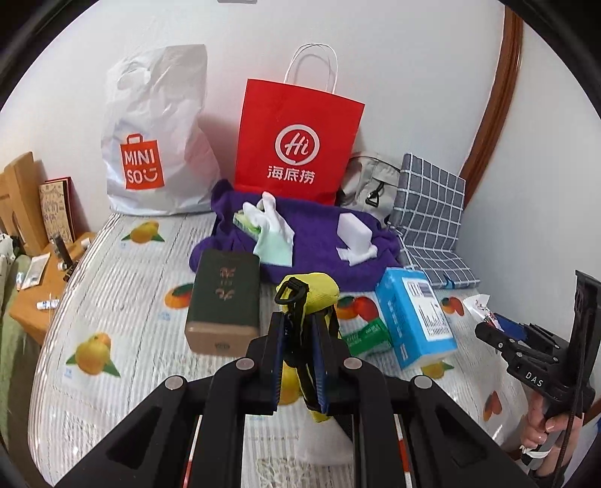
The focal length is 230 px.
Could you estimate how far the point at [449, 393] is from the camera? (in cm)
Approx. 26.1 centimeters

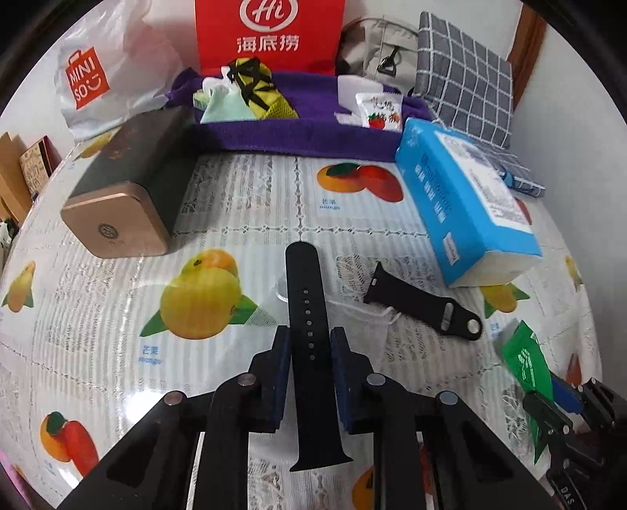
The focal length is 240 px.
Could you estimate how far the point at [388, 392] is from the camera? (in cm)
Approx. 7.1 centimeters

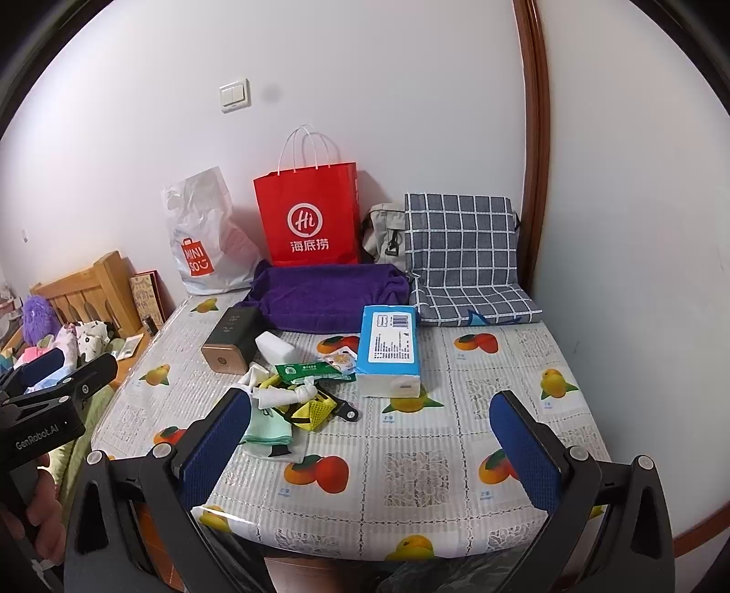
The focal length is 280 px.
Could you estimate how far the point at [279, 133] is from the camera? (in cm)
Approx. 60.7 centimeters

